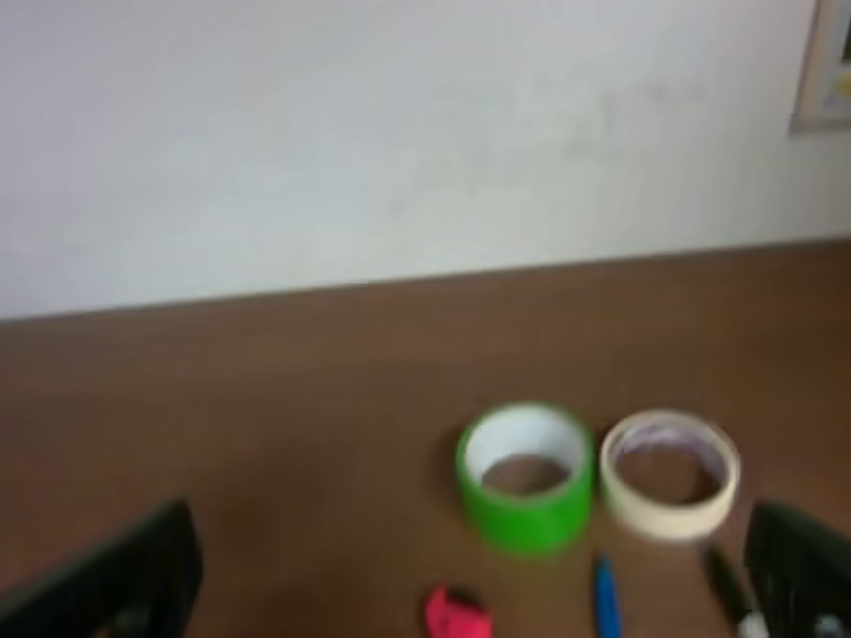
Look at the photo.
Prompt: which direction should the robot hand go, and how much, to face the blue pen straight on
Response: Aiming the tool tip at the blue pen without moving forward requires 77 millimeters to the right and 219 millimeters down.

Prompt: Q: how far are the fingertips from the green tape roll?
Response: The separation between the fingertips and the green tape roll measures 281 millimeters.

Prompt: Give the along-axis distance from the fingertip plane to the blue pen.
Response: The approach depth from the fingertips to the blue pen is about 174 millimeters.

